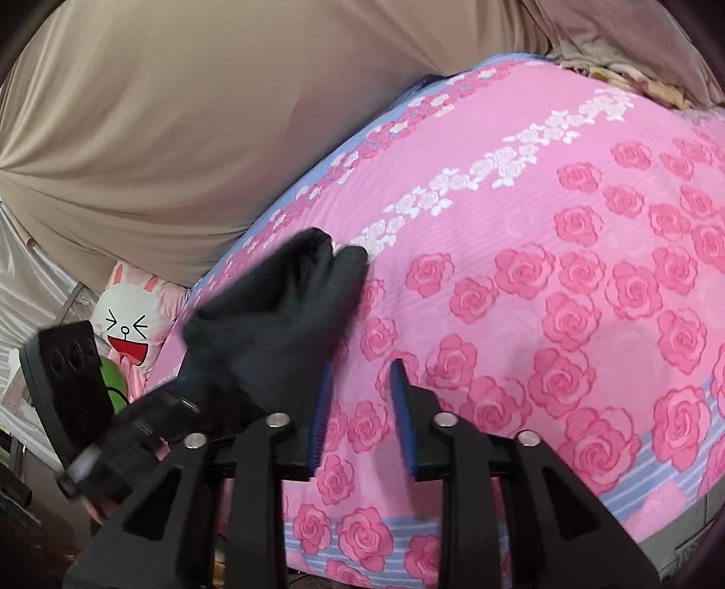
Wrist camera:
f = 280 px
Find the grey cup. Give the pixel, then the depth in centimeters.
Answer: No grey cup in this image.
Check which of pixel [161, 231] and pixel [361, 151] is farther from the camera.
Answer: Pixel [161, 231].
Find a beige cloth and give the pixel.
Answer: [181, 113]
How far is the white bunny cushion from me, looking through this camera, in centimeters?
Answer: ~70.9 centimetres.
Estimate the distance between the camera and the sheet at [544, 272]. Use centimeters.
Answer: ~12.9 centimetres.
